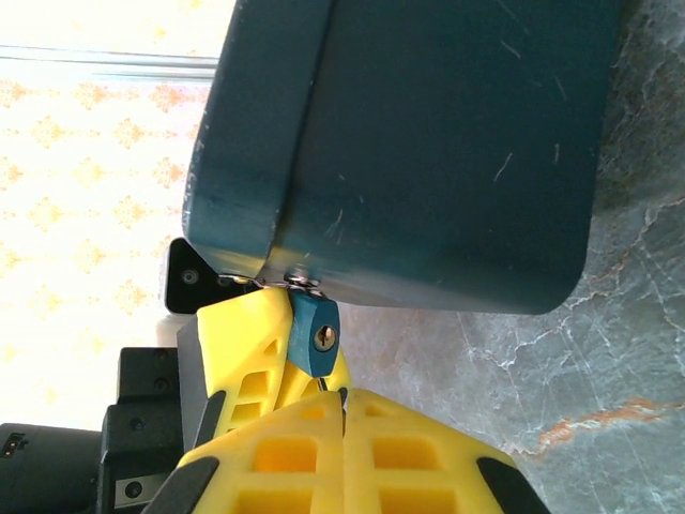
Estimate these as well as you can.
the surface at 408,397 camera depth ... 26.7cm
range to the surface at 139,213 ... 70.7cm
excess range of the surface at 47,404 relative to the surface at 634,334 ... 52.0cm
the surface at 431,227 compared to the surface at 649,423, nearer ... the surface at 431,227
distance between the surface at 47,404 and the surface at 431,227 ... 75.9cm
